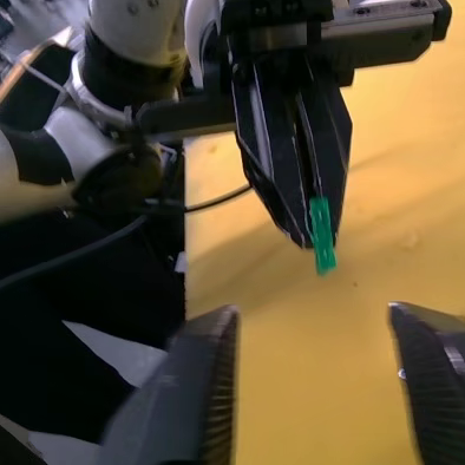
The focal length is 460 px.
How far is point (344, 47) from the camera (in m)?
0.160
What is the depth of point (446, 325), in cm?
7.9
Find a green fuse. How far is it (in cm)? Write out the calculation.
Location: (319, 204)
Edges: (317, 197), (327, 272)
Size in the image = √((327 - 317)² + (272 - 197)²) = 76 px
True size ≈ 2.0 cm
Distance = focal length × true size / size in the image = 460 × 2.0 / 76 = 12.1 cm
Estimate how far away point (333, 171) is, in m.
0.132
